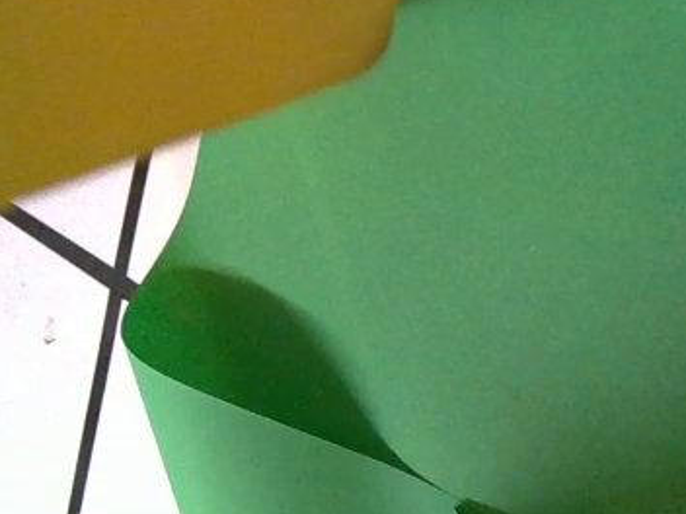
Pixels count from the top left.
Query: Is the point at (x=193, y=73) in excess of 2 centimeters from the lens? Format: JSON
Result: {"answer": true}
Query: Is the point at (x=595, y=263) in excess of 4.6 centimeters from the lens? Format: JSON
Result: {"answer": true}
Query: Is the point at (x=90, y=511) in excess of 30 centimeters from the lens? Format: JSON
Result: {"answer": false}
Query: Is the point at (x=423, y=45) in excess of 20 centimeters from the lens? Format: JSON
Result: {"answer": false}
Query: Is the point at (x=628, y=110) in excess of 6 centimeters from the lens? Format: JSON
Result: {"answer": true}
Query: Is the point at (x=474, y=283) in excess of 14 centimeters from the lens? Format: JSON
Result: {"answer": false}
